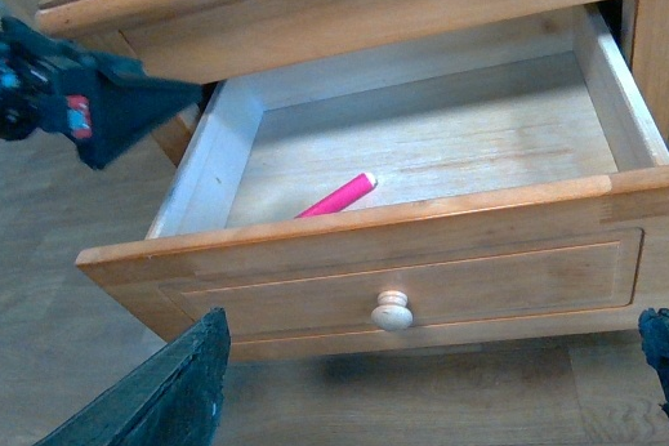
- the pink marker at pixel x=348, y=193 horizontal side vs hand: left
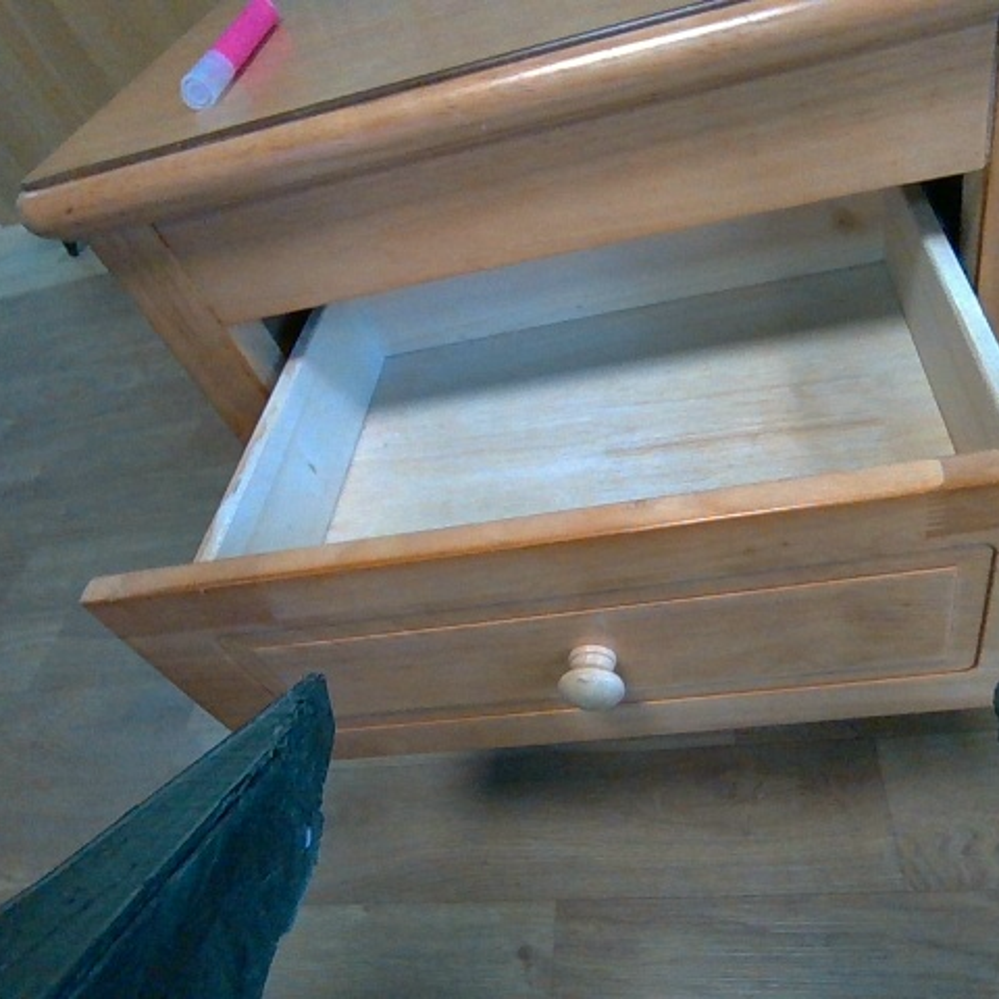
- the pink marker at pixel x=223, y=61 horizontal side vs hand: left
